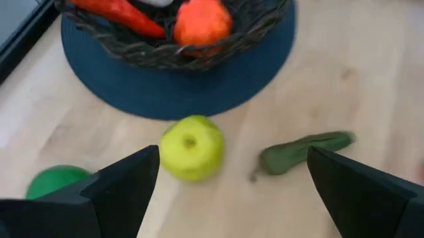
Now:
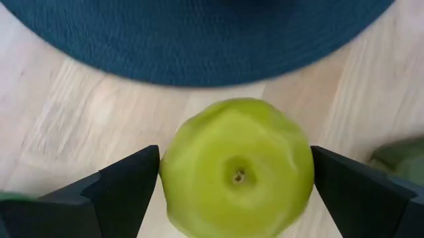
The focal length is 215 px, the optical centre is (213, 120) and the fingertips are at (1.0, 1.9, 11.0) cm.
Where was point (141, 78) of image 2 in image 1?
[145, 115]
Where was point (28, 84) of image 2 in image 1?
[85, 118]
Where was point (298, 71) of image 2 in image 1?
[223, 113]
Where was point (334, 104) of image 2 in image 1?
[242, 130]
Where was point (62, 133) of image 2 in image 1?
[99, 142]
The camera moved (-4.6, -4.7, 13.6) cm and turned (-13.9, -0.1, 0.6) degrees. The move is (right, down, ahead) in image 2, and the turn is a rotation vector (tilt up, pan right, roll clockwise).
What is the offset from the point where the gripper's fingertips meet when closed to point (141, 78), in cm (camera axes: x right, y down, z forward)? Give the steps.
Match in image 1: (145, 115)
Lens distortion: small
Without the rotation = (145, 115) rotated by (13.9, 0.1, -0.6) degrees = (143, 62)
Parallax in y = 62 - 78 = -16 px
Pixels from centre = 62 - 120 = -58 px
Depth = (focal length * move down - pixels from centre * move ahead) / parallax = (215 * (-4.7) - (-58) * 13.6) / (-16) = (-1010.5 - (-788.8)) / (-16) = -221.7 / (-16) = 13.9 cm
Right of the camera = (x - centre x) * depth / focal length = (141 - 213) * 13.9 / 215 = -4.7 cm
Down from the camera = (y - centre y) * depth / focal length = (78 - 120) * 13.9 / 215 = -2.7 cm
From the fingertips = (right, down, depth) - fingertips = (-4.7, -2.7, 13.9) - (1.0, 1.9, 11.0) = (-5.7, -4.6, 2.9) cm
Between the fingers? no
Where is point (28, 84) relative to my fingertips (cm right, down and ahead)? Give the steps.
Match in image 1: (85, 118)
Lens distortion: small
Without the rotation = (85, 118) rotated by (13.9, 0.1, -0.6) degrees = (81, 66)
Parallax in x = 81 - 28 = 53 px
Pixels from centre = 81 - 213 = -132 px
Depth = (focal length * move right - pixels from centre * move ahead) / parallax = (215 * (-4.6) - (-132) * 13.6) / 53 = (-989 - (-1795.2)) / 53 = 806.2 / 53 = 15.2 cm
Right of the camera ≈ -13.3 cm
Down from the camera ≈ -2.6 cm
From the fingertips = (right, down, depth) - fingertips = (-13.3, -2.6, 15.2) - (1.0, 1.9, 11.0) = (-14.3, -4.5, 4.2) cm
Between the fingers? no
